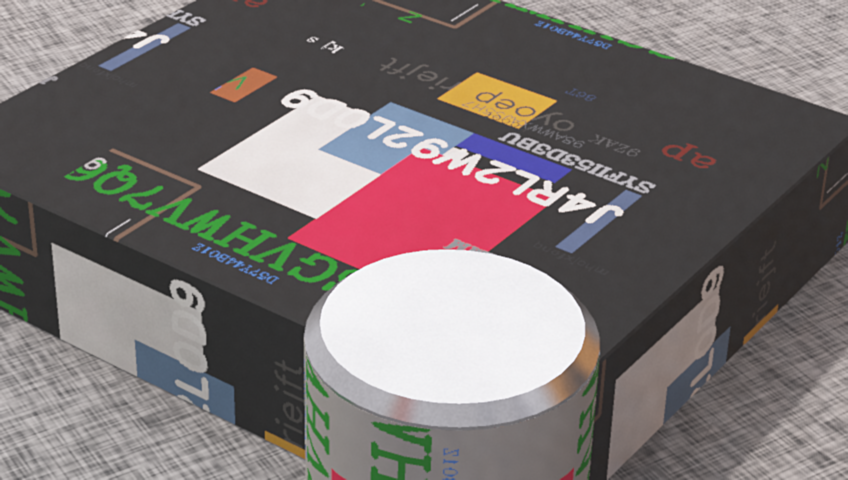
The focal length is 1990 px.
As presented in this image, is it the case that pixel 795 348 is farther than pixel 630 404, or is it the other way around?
pixel 795 348

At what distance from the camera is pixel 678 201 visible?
2.156 feet

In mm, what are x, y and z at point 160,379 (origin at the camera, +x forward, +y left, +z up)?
(649, 86, -45)

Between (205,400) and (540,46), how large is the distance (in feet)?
0.657

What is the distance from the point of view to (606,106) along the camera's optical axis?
27.97 inches

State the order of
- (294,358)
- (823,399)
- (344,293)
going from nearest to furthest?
(344,293)
(294,358)
(823,399)

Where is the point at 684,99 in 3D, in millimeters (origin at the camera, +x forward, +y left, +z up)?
(716, -94, 50)

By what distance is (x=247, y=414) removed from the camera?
0.630m

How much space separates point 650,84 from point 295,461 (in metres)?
0.203

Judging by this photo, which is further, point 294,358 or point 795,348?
point 795,348

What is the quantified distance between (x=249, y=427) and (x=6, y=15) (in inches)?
12.50

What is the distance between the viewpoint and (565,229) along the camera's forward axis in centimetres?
64.1

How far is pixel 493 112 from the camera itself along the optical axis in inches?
27.75

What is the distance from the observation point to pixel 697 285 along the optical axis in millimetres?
625

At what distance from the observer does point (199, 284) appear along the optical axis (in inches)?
24.23

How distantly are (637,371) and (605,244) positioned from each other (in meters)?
0.048

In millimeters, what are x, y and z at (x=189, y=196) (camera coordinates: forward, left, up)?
(653, 77, 14)

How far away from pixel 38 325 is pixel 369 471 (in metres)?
0.229

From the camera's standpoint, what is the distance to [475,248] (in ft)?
2.069

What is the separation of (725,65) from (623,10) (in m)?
0.064

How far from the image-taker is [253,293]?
0.607 m

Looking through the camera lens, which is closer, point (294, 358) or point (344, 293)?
point (344, 293)

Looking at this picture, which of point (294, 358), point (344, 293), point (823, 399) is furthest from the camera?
point (823, 399)
